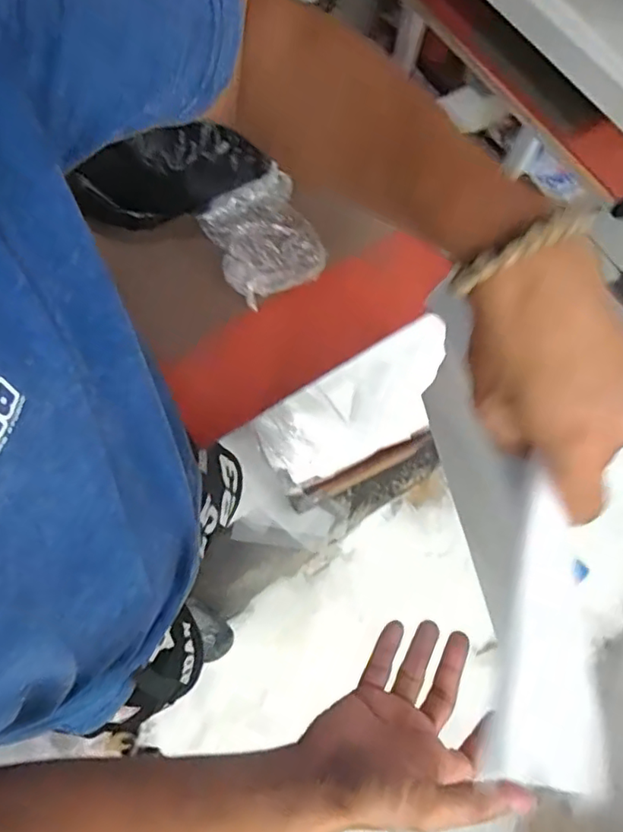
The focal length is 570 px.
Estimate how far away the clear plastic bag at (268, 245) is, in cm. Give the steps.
Edge pixels: (235, 189), (287, 290)
Real span ~ 14.4 cm
Apparent span = sqrt((287 - 235)**2 + (290 - 189)**2) = 114 px
Depth = focal length * real span / apparent span = 570 * 14.4 / 114 = 72.0 cm
